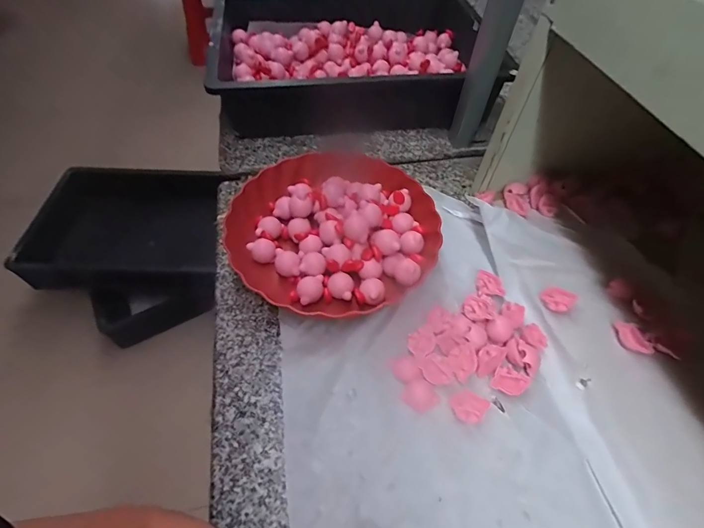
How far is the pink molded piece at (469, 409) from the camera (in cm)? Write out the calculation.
Edges: (450, 397), (483, 415)
True size: about 3.6 cm
Apparent size = sqrt((483 - 450)^2 + (415 - 397)^2) = 38 px
Focal length: about 360 px
Distance from the camera = focal length * true size / apparent size = 360 * 3.6 / 38 = 34.1 cm
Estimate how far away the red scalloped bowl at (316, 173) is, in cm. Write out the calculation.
Edges: (223, 235), (442, 236)
True size: about 27.0 cm
Apparent size = sqrt((442 - 223)^2 + (236 - 235)^2) = 219 px
Distance from the camera = focal length * true size / apparent size = 360 * 27.0 / 219 = 44.4 cm
